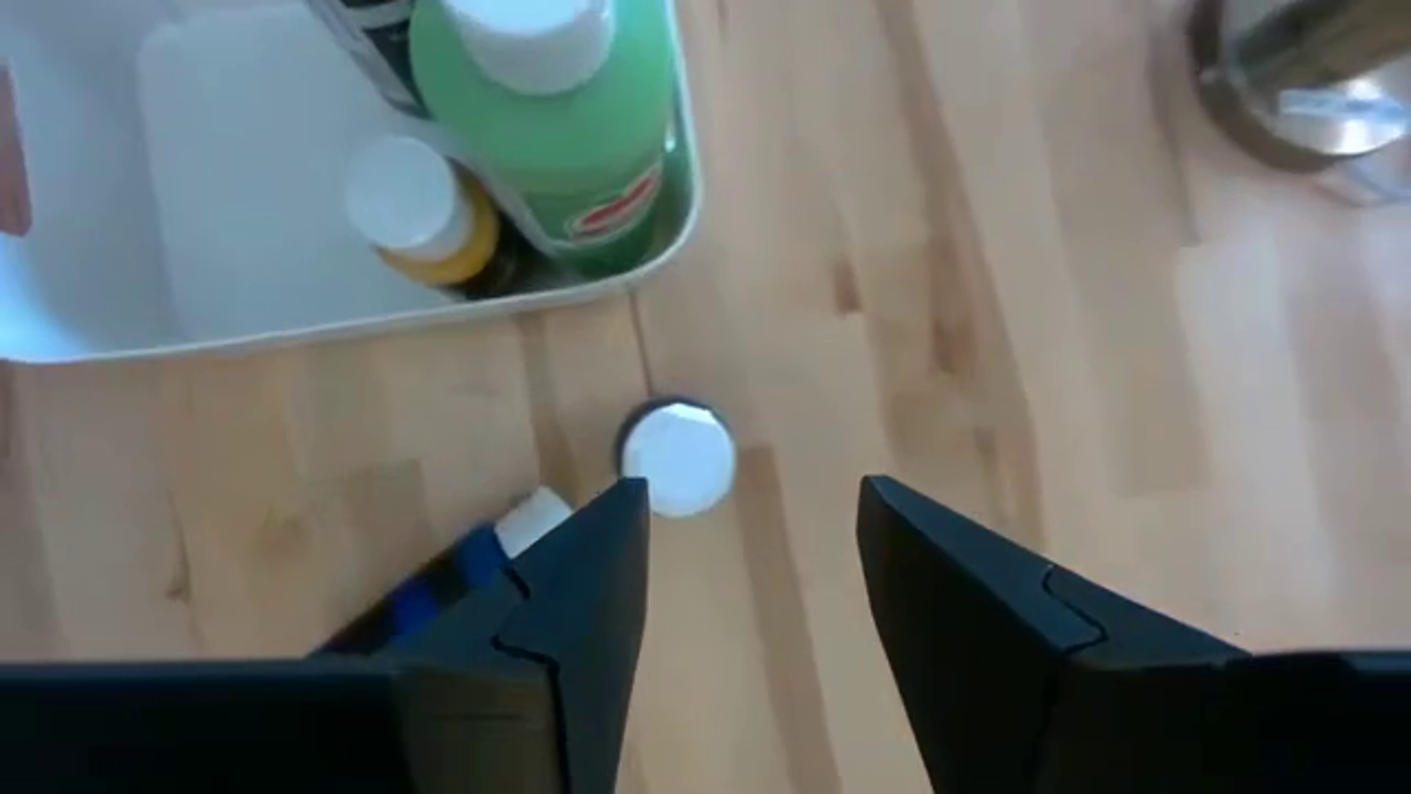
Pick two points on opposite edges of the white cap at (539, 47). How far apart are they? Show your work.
Real span ≈ 2.3 cm
Edges: (466, 47), (609, 47)
Apparent span = 609 - 466 = 143 px
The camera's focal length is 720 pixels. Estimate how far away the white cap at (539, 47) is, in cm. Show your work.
Distance = focal length * real span / apparent span = 720 * 2.3 / 143 = 11.6 cm
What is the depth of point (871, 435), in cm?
27.9
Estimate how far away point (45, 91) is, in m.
0.217
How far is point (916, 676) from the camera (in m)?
0.087
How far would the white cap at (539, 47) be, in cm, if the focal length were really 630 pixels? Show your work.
Distance = focal length * real span / apparent span = 630 * 2.3 / 143 = 10.1 cm
